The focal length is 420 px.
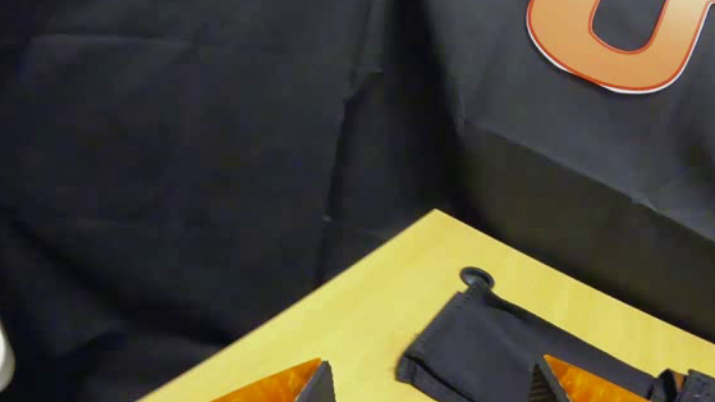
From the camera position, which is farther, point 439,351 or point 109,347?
point 109,347

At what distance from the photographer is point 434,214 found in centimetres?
68.0

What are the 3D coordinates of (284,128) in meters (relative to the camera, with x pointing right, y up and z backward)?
(-0.136, 0.147, -0.727)

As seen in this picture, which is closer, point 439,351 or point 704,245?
point 439,351

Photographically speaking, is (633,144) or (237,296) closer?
(633,144)

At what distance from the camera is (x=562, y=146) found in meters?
0.55

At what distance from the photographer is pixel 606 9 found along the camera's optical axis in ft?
1.53

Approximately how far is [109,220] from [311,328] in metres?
0.53

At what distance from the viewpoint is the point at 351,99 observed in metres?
0.74

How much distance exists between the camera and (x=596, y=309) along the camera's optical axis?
51.0 cm

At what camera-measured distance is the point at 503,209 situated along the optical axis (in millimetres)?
641

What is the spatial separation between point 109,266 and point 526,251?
0.80 meters

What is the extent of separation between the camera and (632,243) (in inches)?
20.50

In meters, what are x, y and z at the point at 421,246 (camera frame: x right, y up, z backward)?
(0.090, -0.073, -0.572)

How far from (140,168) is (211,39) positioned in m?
0.28

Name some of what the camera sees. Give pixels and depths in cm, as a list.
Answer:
- jeans (476, 359): 37.7 cm

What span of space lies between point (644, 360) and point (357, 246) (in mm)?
596

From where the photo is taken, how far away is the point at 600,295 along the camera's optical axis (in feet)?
1.80
